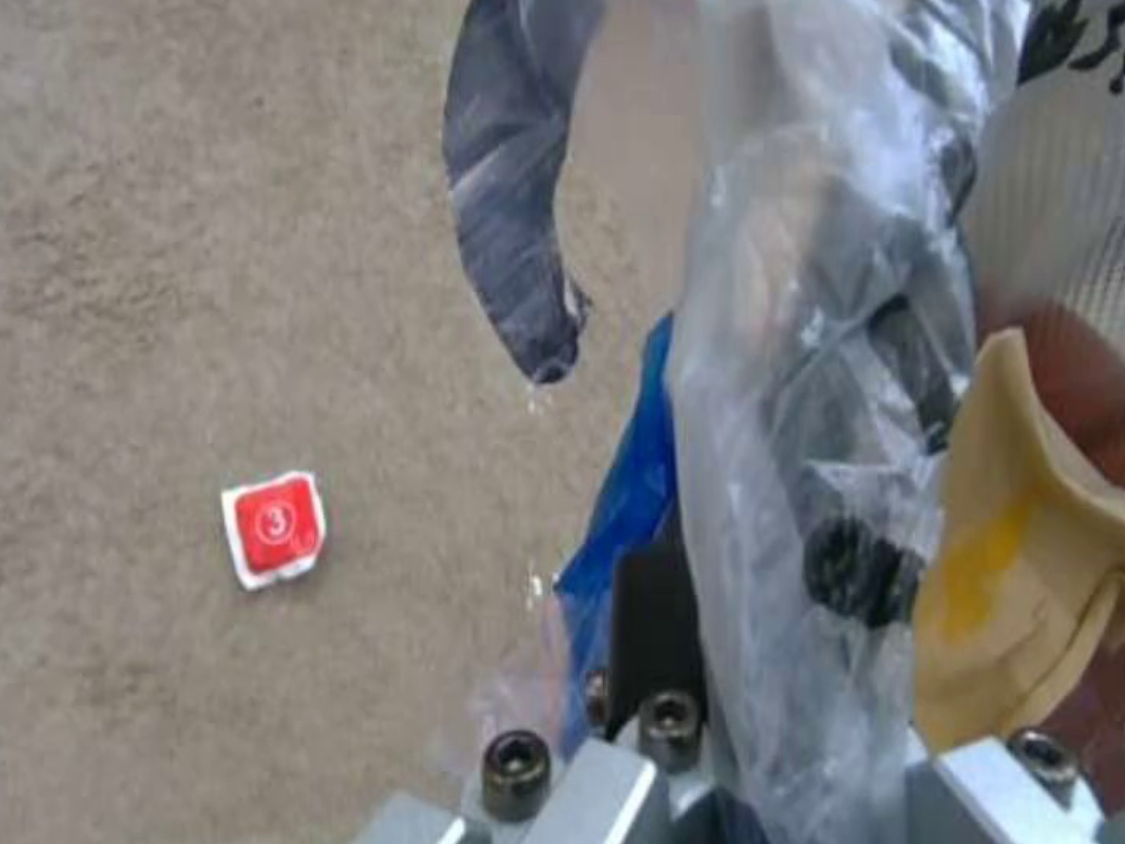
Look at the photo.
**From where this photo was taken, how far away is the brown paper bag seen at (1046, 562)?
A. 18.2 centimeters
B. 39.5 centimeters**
A

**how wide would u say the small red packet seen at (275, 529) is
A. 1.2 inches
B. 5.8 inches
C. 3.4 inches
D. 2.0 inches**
D

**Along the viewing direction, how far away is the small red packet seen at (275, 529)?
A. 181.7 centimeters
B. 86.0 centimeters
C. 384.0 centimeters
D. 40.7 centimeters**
D

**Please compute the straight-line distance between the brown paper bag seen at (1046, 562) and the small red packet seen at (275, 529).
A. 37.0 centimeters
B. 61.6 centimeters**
A

